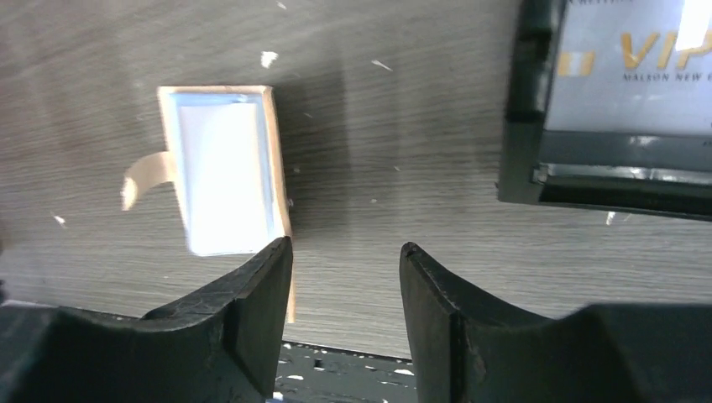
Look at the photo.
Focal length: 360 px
larger camera distance the surface at (257, 345) or the black tray at (588, 180) - The black tray at (588, 180)
the glossy grey credit card at (630, 75) depth from viewpoint - 13.0 cm
depth of the surface at (687, 350) - 3.2 cm
range the black tray at (588, 180) to the glossy grey credit card at (630, 75) - 4.5 cm
